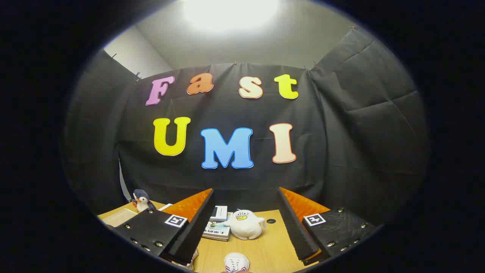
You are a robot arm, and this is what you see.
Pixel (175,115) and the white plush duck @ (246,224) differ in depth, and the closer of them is the white plush duck @ (246,224).
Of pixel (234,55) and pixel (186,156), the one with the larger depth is pixel (234,55).
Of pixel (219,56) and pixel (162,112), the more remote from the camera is pixel (219,56).
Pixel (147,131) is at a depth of 80.6 centimetres.
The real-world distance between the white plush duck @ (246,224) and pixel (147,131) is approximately 106.0 centimetres.
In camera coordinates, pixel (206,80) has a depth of 93.3 centimetres.
